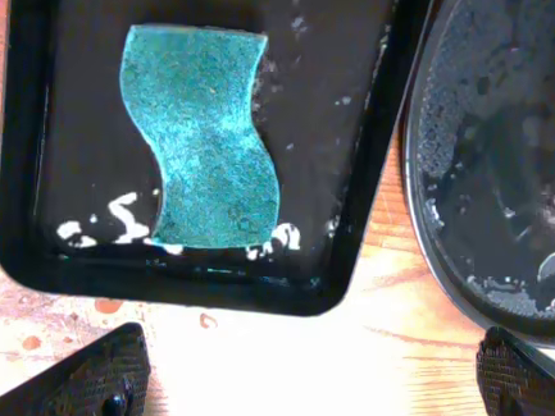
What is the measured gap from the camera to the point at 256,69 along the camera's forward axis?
0.236m

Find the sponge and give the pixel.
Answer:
[201,136]

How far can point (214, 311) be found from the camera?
0.934 ft

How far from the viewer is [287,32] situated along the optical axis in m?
0.234

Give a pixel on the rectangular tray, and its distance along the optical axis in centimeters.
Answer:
(28, 225), 23.7 centimeters

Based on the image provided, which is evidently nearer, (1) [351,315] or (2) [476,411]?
(1) [351,315]

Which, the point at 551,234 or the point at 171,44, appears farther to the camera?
the point at 551,234

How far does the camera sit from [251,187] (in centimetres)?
25.6

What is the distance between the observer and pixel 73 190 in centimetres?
24.2

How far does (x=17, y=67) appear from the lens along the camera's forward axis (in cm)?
19.9

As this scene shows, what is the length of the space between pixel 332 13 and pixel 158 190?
0.144 m

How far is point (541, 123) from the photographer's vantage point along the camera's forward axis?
279mm

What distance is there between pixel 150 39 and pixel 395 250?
20.7 centimetres

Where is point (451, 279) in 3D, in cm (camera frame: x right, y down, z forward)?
(12.7, 5.2, 29.4)

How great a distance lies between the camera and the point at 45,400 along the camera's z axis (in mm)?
65

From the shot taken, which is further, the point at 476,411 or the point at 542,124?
the point at 476,411

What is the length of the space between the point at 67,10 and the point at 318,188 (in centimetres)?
16.6

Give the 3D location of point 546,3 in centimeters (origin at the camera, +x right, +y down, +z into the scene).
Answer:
(17.5, -13.3, 25.2)

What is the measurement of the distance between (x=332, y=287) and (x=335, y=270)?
0.011 m
